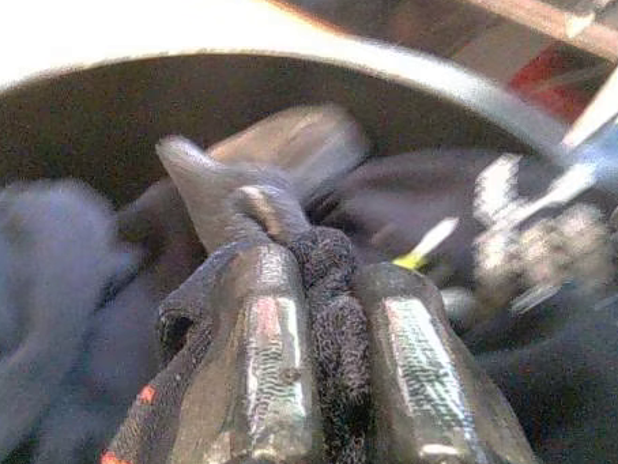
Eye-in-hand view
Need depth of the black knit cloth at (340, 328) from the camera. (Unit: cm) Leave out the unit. 7.5
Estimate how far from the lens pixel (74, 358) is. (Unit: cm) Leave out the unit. 15.0
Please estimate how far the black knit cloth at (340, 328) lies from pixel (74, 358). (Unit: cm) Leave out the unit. 10.6
